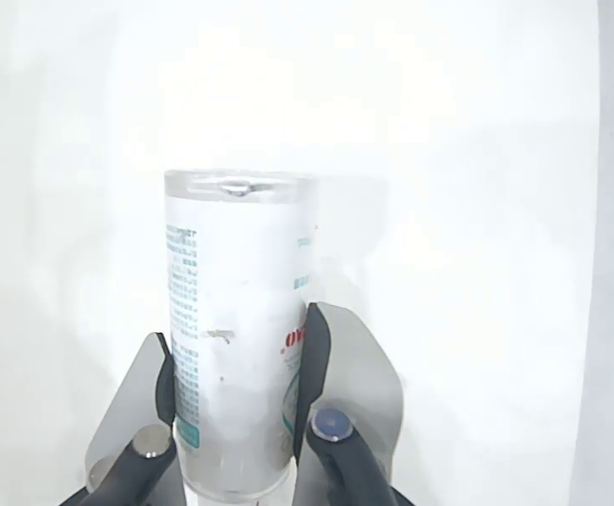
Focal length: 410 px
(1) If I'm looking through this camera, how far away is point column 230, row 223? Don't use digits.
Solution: three inches
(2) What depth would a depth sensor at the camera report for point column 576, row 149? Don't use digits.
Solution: six inches
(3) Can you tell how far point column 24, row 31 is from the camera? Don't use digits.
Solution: eight inches
